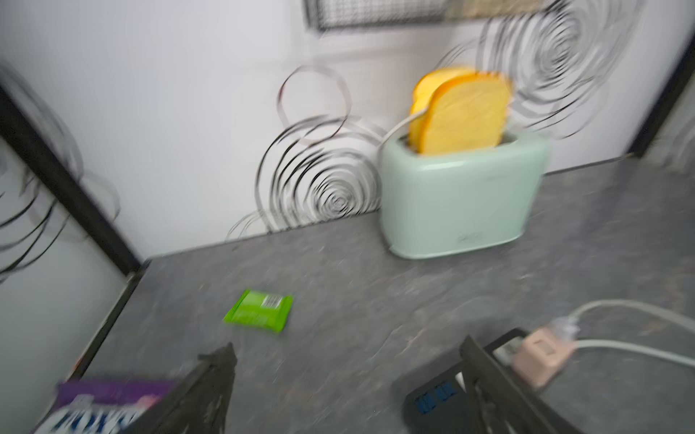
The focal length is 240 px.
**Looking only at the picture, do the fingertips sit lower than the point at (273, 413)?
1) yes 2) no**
2

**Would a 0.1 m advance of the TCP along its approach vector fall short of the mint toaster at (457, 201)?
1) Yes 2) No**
1

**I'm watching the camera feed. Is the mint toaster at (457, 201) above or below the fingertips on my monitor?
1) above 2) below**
1

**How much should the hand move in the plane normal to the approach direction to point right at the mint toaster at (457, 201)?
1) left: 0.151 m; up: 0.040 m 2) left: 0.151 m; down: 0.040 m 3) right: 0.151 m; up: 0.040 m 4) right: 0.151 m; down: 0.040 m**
4

